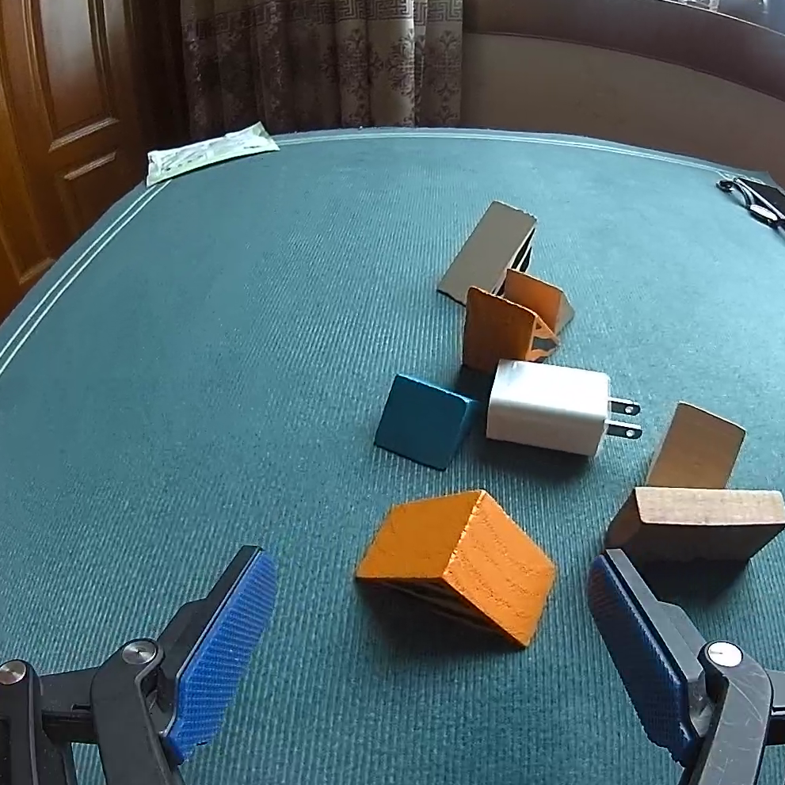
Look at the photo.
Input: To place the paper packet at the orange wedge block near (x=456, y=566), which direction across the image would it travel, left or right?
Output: right
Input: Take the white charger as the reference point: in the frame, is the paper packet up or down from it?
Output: up
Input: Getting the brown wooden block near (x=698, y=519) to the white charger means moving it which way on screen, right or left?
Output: left
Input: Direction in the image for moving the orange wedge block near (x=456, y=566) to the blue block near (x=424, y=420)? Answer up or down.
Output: up
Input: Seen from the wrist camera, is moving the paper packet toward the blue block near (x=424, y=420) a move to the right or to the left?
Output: right
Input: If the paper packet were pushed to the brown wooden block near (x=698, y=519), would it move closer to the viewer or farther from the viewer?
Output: closer
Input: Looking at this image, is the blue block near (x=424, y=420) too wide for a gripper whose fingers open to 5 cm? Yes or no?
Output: no
